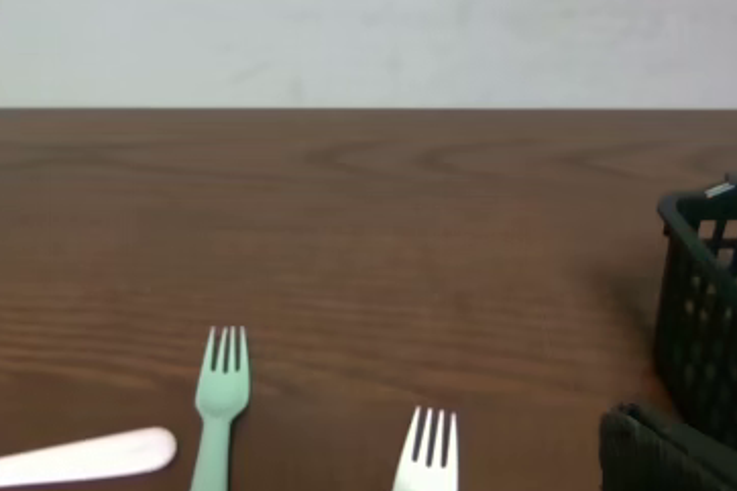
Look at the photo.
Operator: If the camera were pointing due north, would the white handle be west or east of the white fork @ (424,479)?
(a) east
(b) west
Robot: b
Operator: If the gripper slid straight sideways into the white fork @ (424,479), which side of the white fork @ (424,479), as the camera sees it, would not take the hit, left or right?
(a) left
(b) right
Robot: b
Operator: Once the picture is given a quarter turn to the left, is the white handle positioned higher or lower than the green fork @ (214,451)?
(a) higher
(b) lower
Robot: b
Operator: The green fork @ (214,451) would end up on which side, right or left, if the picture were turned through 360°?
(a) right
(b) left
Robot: b
